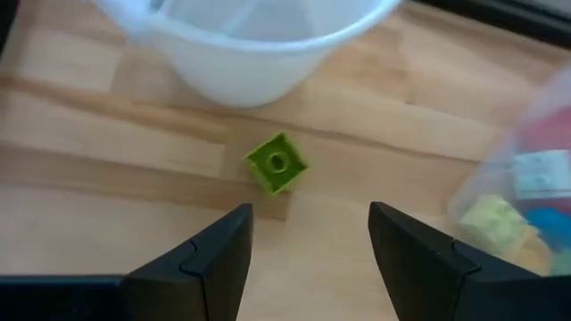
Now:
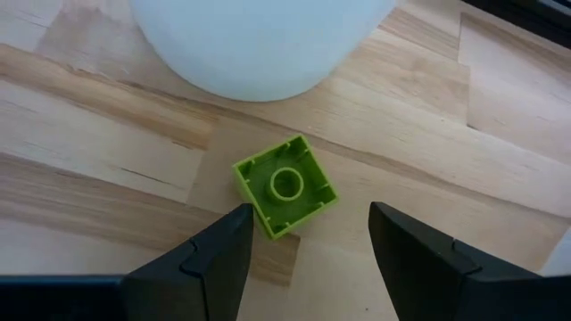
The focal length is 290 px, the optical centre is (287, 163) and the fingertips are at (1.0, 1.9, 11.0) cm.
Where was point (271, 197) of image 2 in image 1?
[269, 171]
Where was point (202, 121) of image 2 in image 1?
[220, 125]
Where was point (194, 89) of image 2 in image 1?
[212, 104]
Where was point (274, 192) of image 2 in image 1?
[271, 168]
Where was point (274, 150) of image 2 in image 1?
[267, 143]
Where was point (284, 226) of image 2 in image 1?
[279, 186]
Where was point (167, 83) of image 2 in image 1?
[194, 102]
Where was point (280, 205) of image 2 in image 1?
[276, 174]
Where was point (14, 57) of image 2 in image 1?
[96, 98]
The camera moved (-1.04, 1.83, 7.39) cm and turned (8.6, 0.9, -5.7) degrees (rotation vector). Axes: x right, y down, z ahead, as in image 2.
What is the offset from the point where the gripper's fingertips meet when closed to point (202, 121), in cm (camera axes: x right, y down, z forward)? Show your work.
In image 1: (220, 125)
Lens distortion: small
Without the rotation = (220, 125) rotated by (-8.6, -0.9, 5.7) degrees = (218, 162)
Shift in y = 162 − 121 = 41 px
Pixels from centre = 162 − 163 = -1 px
Depth = (focal length × move down − pixels from centre × move ahead) / shift = (290 × 1.83 − (-1) × 7.39) / 41 = (530.7 − (-7.39)) / 41 = 538.09 / 41 = 13.1 cm
Right of the camera = (x − centre x) × depth / focal length = (202 − 287) × 13.1 / 290 = -3.8 cm
Down from the camera = (y − centre y) × depth / focal length = (121 − 163) × 13.1 / 290 = -1.9 cm
From the fingertips = (right, down, depth) − fingertips = (-3.8, -1.9, 13.1) − (1.0, 1.9, 11.0) = (-4.8, -3.8, 2.1) cm
If I closed now, would that point be between the fingertips? no
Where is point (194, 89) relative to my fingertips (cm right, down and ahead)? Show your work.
In image 1: (212, 104)
Lens distortion: small
Without the rotation = (212, 104) rotated by (-8.6, -0.9, 5.7) degrees = (213, 141)
Shift in y = 141 − 89 = 52 px
Pixels from centre = 141 − 163 = -22 px
Depth = (focal length × move down − pixels from centre × move ahead) / shift = (290 × 1.83 − (-22) × 7.39) / 52 = (530.7 − (-162.58)) / 52 = 693.28 / 52 = 13.3 cm
Right of the camera = (x − centre x) × depth / focal length = (194 − 287) × 13.3 / 290 = -4.3 cm
Down from the camera = (y − centre y) × depth / focal length = (89 − 163) × 13.3 / 290 = -3.4 cm
From the fingertips = (right, down, depth) − fingertips = (-4.3, -3.4, 13.3) − (1.0, 1.9, 11.0) = (-5.3, -5.3, 2.3) cm
If I closed now, would that point be between the fingertips? no
